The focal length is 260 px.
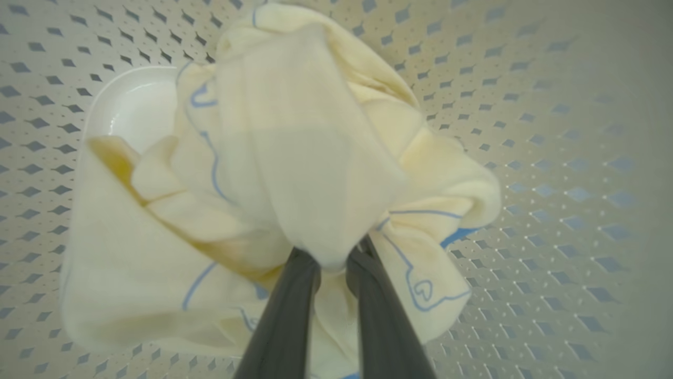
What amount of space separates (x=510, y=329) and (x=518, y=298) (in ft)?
0.093

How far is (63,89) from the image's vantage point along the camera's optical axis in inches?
5.07

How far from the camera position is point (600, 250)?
0.210 meters

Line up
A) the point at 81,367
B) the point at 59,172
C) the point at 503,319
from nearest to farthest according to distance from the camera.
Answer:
the point at 59,172
the point at 81,367
the point at 503,319

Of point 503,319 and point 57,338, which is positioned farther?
point 503,319

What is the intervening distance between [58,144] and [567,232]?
1.163 feet

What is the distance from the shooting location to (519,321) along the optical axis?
0.216m

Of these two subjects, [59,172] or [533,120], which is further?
[533,120]

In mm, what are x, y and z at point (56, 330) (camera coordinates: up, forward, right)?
(-99, 163, -188)

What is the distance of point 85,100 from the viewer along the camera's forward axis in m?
0.139

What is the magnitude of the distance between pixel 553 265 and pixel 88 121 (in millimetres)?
347

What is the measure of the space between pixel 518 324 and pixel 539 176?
12.8cm

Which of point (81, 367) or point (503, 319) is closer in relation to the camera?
point (81, 367)

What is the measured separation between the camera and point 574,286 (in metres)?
0.215

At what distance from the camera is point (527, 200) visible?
0.651ft

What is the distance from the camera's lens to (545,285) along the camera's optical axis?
21.3 centimetres

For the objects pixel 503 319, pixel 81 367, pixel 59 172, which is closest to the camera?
pixel 59 172

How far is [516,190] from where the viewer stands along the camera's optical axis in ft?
0.640

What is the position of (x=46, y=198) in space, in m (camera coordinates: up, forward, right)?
(-0.009, 0.134, -0.158)

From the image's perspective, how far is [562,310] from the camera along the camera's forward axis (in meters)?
0.219

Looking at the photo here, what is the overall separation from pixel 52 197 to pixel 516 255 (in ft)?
1.028

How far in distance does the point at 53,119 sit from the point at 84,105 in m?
0.016

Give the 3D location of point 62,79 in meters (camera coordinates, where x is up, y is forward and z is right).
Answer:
(0.053, 0.126, -0.141)
